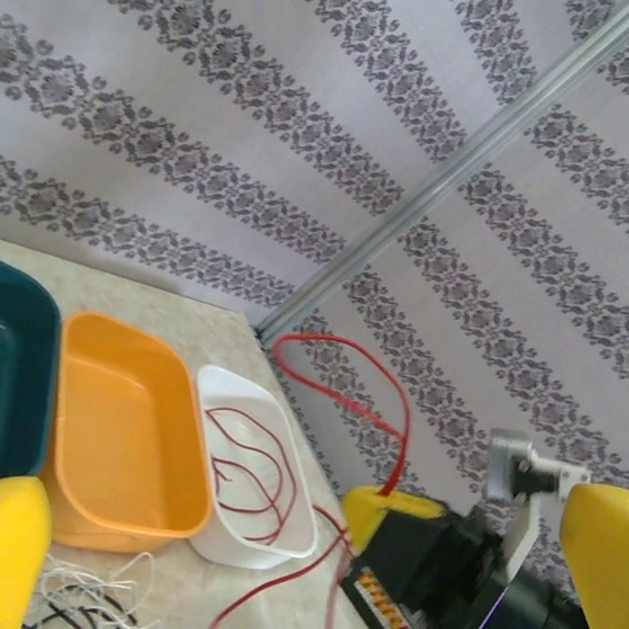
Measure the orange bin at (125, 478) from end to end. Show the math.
True size ≈ 24.6 cm
Endpoints: (107, 317), (133, 552)
Size in pixels = sqrt((133 - 107)^2 + (552 - 317)^2) = 236 px
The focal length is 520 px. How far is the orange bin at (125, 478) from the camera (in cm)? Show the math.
Depth = focal length * true size / size in pixels = 520 * 24.6 / 236 = 54.2 cm
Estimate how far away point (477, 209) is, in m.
0.858
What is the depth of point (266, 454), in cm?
71.0
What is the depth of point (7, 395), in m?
0.481
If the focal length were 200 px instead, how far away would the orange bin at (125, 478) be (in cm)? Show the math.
Depth = focal length * true size / size in pixels = 200 * 24.6 / 236 = 20.8 cm
